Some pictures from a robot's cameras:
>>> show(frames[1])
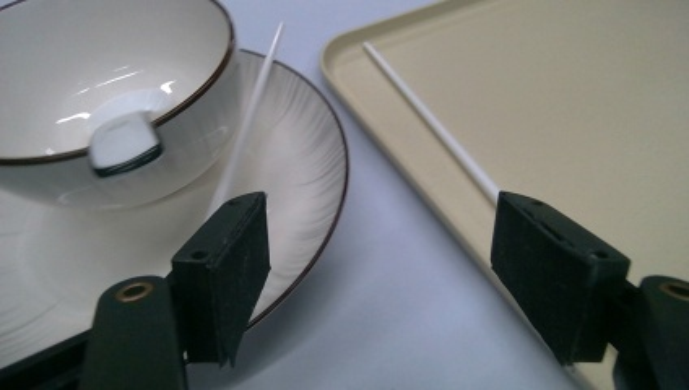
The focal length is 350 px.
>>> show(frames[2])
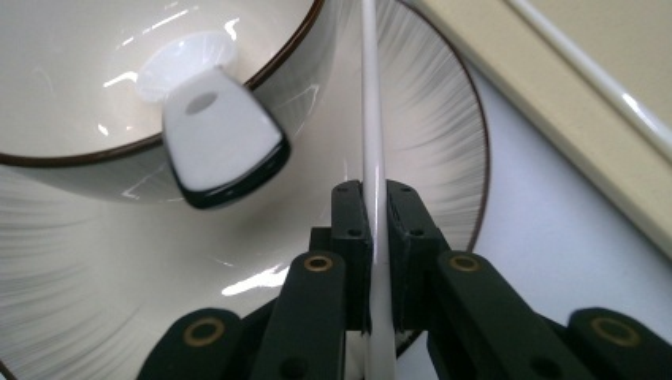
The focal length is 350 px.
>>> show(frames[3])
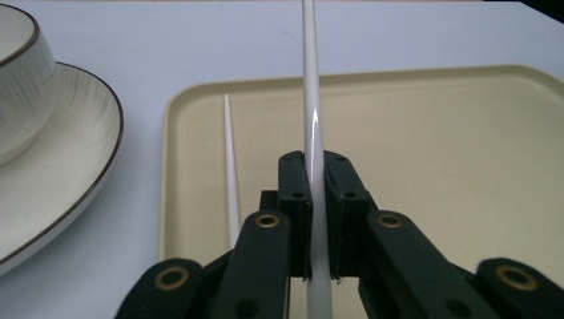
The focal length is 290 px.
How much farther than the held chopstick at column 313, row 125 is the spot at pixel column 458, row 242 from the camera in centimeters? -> 6.1 cm
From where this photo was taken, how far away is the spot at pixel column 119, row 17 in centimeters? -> 32.5 cm
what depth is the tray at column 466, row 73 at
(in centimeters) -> 29.3 cm
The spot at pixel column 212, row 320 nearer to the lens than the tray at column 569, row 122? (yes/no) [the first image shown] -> Yes
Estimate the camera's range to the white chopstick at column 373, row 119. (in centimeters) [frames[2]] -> 11.2 cm
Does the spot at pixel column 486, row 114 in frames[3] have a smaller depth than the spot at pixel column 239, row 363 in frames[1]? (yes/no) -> No
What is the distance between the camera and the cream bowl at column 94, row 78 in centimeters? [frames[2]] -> 12.8 cm
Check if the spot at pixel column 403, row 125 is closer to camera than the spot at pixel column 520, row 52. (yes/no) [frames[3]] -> Yes
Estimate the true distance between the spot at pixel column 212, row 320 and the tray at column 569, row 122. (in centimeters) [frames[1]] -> 23.4 cm
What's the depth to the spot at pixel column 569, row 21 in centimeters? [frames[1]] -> 28.0 cm
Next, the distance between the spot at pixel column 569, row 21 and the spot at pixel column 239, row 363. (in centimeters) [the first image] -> 33.4 cm
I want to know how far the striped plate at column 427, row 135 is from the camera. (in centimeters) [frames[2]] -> 13.2 cm
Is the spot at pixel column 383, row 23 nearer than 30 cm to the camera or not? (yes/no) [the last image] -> No
